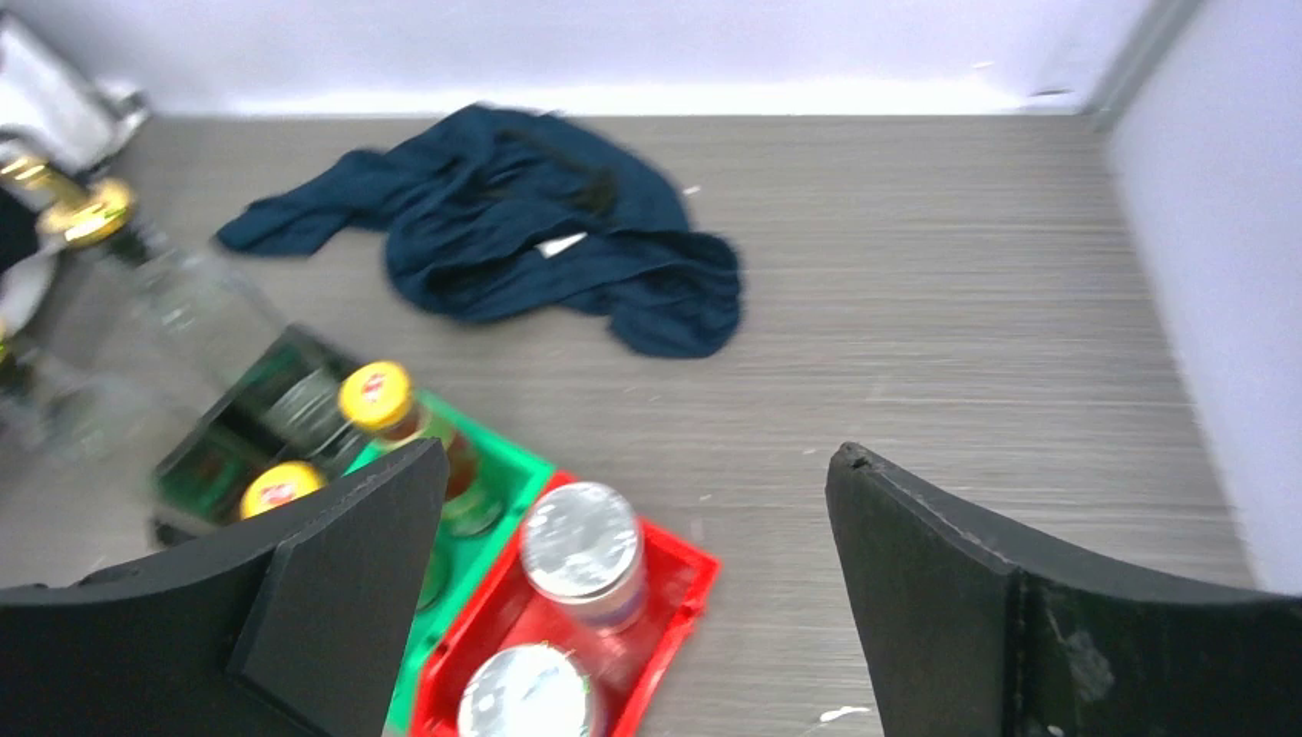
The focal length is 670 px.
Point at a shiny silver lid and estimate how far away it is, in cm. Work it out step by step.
Position in the image: (581, 525)
Edge pixels: (535, 584), (620, 498)
Apparent size = sqrt((620 - 535)^2 + (584 - 498)^2) = 121 px
Physical size: about 5.9 cm
Depth = focal length * physical size / apparent size = 670 * 5.9 / 121 = 32.7 cm
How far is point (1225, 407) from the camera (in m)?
0.496
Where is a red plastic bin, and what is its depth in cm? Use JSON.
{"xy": [508, 618], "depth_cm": 44.2}
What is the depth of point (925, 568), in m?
0.098
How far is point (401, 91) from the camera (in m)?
0.715
